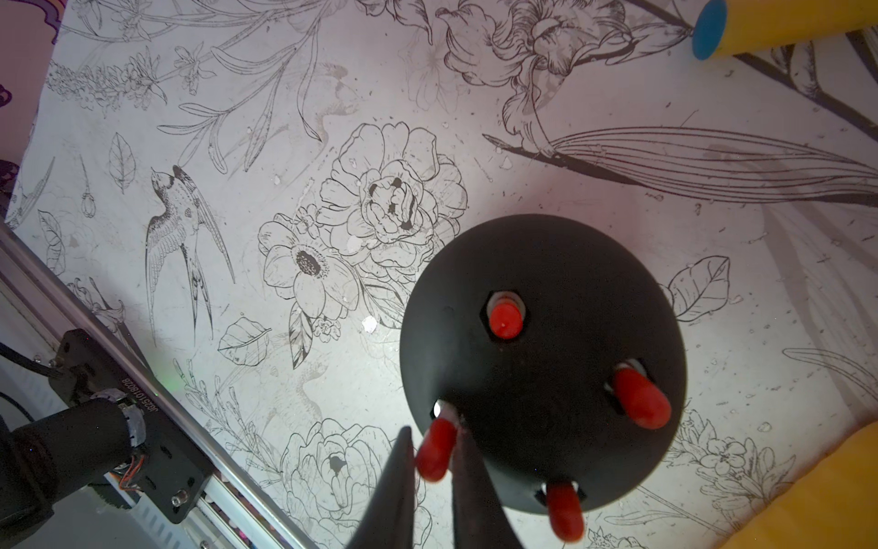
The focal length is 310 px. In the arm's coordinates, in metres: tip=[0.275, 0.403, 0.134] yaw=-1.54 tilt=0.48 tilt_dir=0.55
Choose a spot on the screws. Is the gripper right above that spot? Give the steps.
Screws: at (440, 408)
Where the gripper would land: (432, 445)
Gap right in the image ≈ 0.000 m
Gap up in the image ≈ 0.007 m
Image right, in the arm's axes = (cos(yaw), sin(yaw)) = (cos(-1.54), sin(-1.54)) = (0.031, -1.000)
Image up, in the arm's axes = (-sin(yaw), cos(yaw)) = (1.000, 0.031)
Move = gap right * image right + gap up * image up = 0.000 * (0.031, -1.000) + 0.007 * (1.000, 0.031) = (0.007, 0.000) m
New position = tip + move = (0.275, 0.403) + (0.007, 0.000) = (0.282, 0.403) m
Distance to move = sqrt(0.007^2 + 0.000^2) = 0.007 m
Lined up (within 0.02 m)? 0.007 < 0.02, so yes
